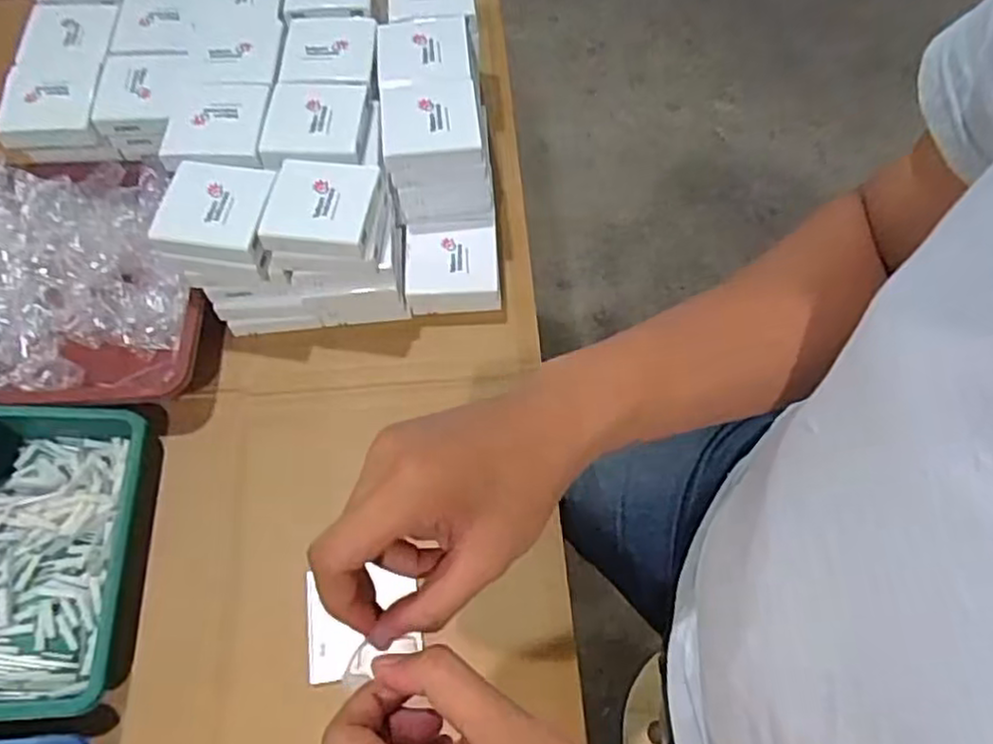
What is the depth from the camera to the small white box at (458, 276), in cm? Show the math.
Opposite edges: (404, 270), (500, 270)
True size across the line of sight ≈ 9.0 cm
Size in pixels = 500 − 404 = 96 px
Focal length ≈ 700 px
Distance = focal length × true size ÷ size in pixels = 700 × 9.0 ÷ 96 = 65.6 cm
